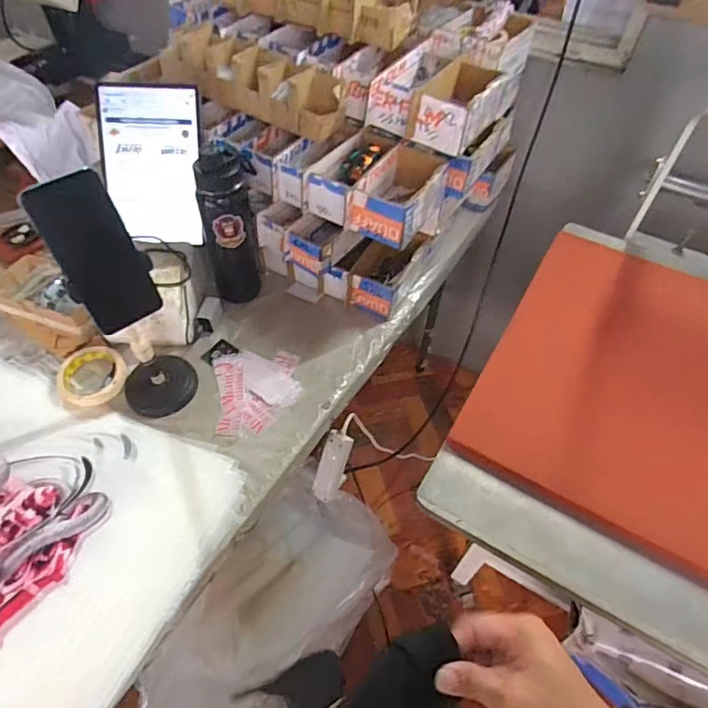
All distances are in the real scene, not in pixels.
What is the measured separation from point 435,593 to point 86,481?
3.109 feet

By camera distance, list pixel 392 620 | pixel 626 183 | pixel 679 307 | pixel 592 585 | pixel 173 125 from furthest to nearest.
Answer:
pixel 392 620 > pixel 626 183 > pixel 173 125 > pixel 679 307 > pixel 592 585

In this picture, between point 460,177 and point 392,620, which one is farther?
point 392,620

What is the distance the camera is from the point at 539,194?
1.126m

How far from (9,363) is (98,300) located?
15.72 inches

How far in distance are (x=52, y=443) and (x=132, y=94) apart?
21.65 inches

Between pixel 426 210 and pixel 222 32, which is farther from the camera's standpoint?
pixel 222 32

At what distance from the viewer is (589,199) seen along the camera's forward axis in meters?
1.106

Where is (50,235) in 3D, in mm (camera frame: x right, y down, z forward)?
(-296, -116, 489)

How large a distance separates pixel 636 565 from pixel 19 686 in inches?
26.70

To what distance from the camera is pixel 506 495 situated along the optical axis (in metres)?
0.566

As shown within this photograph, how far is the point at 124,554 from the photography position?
2.040 feet

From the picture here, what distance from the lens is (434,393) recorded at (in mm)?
1825

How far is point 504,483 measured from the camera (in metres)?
0.576

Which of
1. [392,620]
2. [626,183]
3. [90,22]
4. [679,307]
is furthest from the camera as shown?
[90,22]

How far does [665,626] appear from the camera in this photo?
501mm

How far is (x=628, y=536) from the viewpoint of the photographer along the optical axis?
0.543 meters

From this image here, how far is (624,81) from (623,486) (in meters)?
0.782

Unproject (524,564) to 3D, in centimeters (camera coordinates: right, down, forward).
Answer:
(18.3, 22.6, 53.7)

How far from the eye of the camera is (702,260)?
3.233 feet

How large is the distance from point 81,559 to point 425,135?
76.9cm

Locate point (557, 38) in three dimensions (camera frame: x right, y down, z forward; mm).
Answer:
(380, -587, 931)

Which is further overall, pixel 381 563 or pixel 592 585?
pixel 381 563
